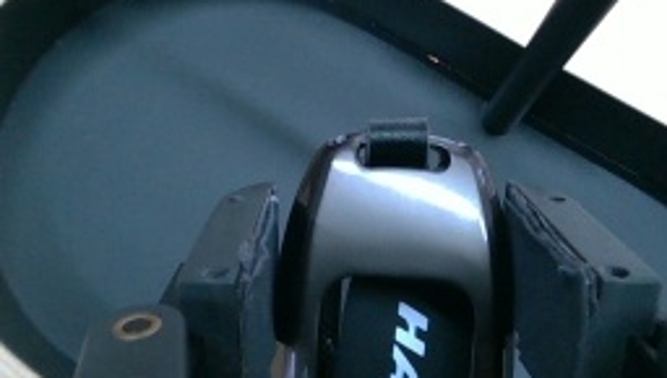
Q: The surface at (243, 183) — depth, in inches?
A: 8 inches
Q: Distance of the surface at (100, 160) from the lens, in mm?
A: 192 millimetres
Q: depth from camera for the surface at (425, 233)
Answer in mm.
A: 89 millimetres
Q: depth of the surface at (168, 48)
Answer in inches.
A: 8 inches
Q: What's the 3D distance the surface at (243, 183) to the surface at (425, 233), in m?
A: 0.11 metres
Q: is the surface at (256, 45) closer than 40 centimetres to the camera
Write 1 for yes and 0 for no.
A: 1
